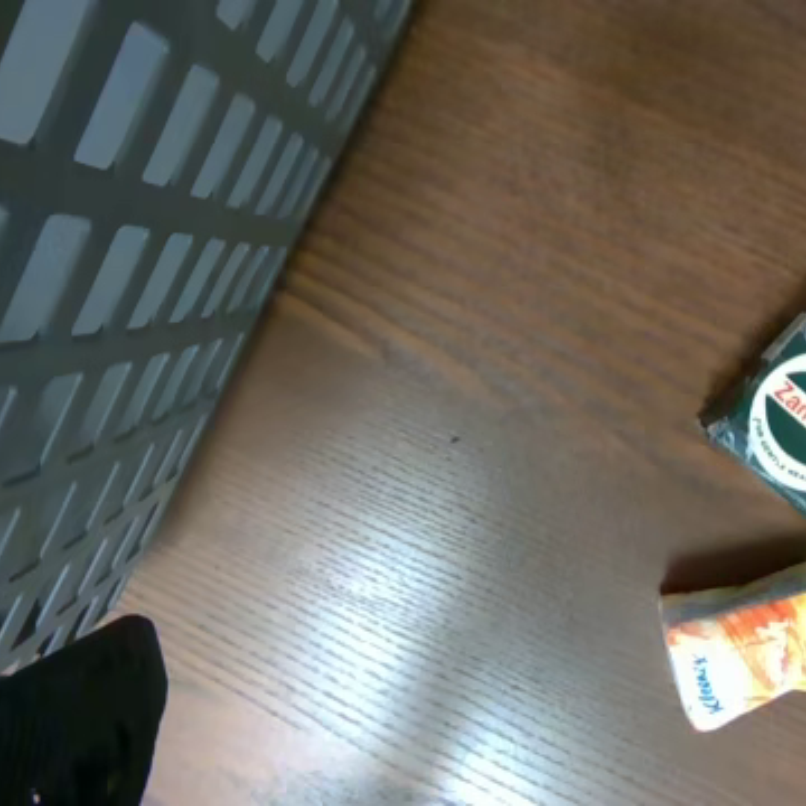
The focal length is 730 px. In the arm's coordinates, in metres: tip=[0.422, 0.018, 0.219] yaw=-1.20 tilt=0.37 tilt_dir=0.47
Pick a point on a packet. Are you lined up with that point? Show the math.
Packet: at (757, 636)
Going straight down, the gripper lands at: (524, 435)
Offset right in the picture ~ 0.094 m
Offset up in the picture ~ -0.075 m
Picture right, in the arm's axes = (cos(yaw), sin(yaw)) = (cos(-1.20), sin(-1.20)) = (0.362, -0.932)
Picture up, in the arm's axes = (-sin(yaw), cos(yaw)) = (0.932, 0.362)
Move = offset right * picture right + offset up * picture up = 0.094 * (0.362, -0.932) + (-0.075) * (0.932, 0.362) = (-0.036, -0.115) m
Target = tip + move = (0.422, 0.018) + (-0.036, -0.115) = (0.386, -0.097) m
Distance to move = sqrt((-0.036)**2 + (-0.115)**2) = 0.121 m
Lined up (within 0.02 m)? 0.121 >= 0.02, so no
